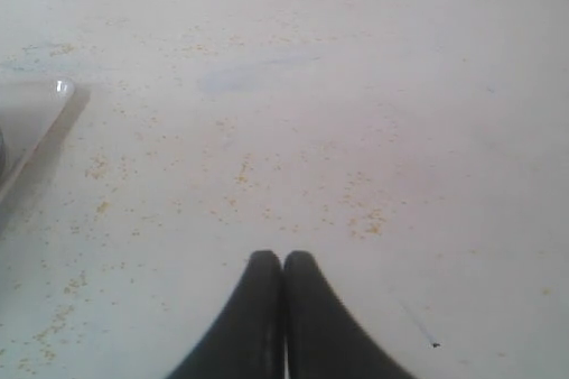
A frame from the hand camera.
How far ahead of your fingertips is the white tray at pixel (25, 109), counting only the way the gripper faces, in inches?
Answer: Roughly 13.9 inches.
The white tray, left or right of the fingertips, and how much, in inches?
Answer: Left: 8.1 inches.
